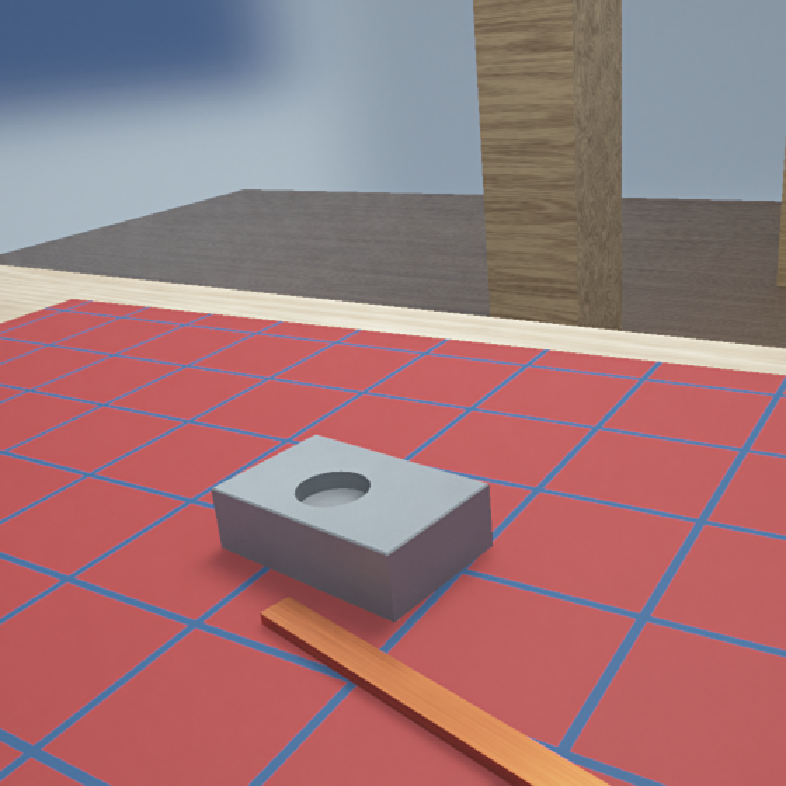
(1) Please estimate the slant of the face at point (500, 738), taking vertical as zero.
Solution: ~90 deg
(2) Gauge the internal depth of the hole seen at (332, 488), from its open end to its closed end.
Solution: ~0.6 cm
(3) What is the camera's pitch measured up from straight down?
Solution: ~69 deg
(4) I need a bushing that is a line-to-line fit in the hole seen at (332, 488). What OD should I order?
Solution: ~2.3 cm
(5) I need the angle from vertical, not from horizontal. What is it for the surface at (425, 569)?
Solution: ~0 deg
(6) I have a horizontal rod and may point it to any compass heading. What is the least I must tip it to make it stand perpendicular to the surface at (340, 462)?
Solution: ~90 deg
